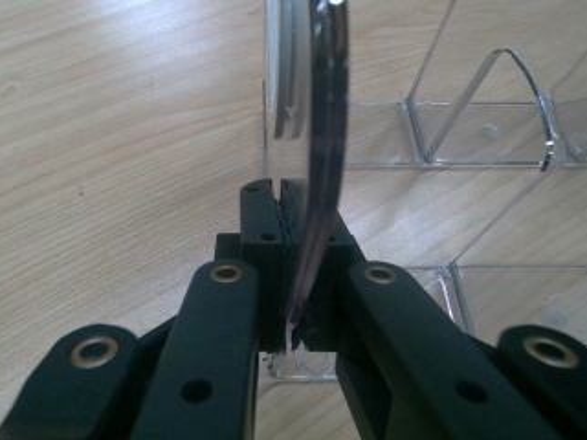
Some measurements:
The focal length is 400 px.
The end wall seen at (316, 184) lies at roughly 6.2 centimetres from the camera.
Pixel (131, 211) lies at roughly 18.5 centimetres from the camera.
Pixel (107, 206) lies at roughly 18.5 centimetres from the camera.
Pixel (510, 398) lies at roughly 5.3 centimetres from the camera.
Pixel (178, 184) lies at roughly 19.4 centimetres from the camera.
